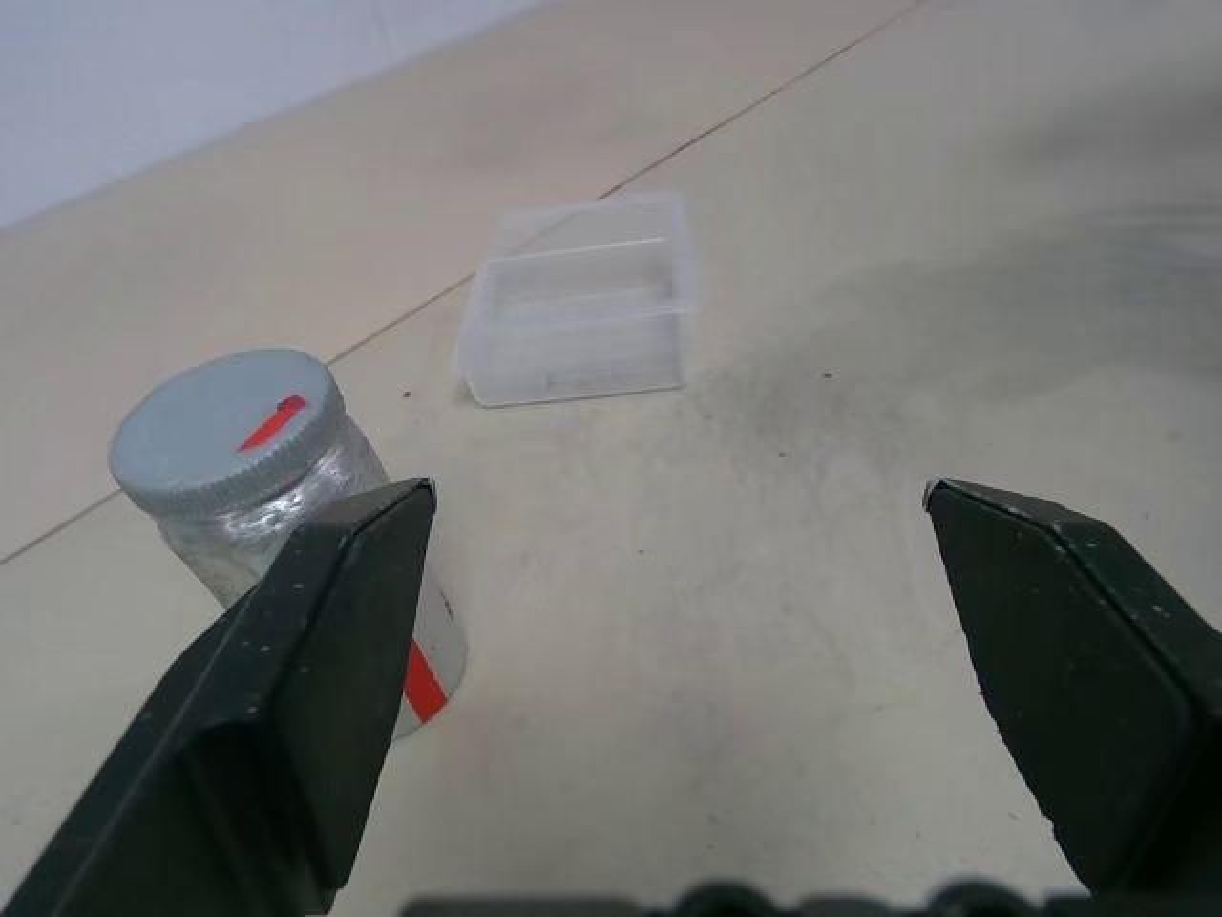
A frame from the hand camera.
What's the depth to the round grey ribbed lid seen at (235, 428)? Roughly is fine. Answer: about 16 cm
narrower than 3 cm, the round grey ribbed lid seen at (235, 428)? (Y/N) Answer: N
